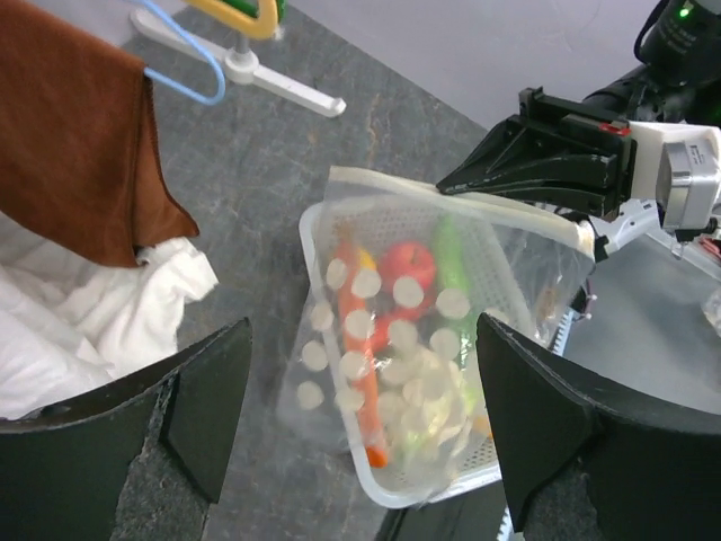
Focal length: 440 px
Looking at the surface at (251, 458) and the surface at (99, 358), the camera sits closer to the surface at (99, 358).
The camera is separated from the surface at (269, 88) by 74.6 centimeters.
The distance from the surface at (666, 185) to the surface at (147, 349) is 50.7 centimeters.
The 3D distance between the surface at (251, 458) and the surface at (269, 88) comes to 58.0 centimeters.
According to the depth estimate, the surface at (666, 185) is 25.8 centimeters from the camera.
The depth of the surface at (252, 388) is 52.8 centimeters.
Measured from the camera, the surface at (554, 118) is 32.9 centimeters away.
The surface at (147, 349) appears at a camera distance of 49.6 centimeters.
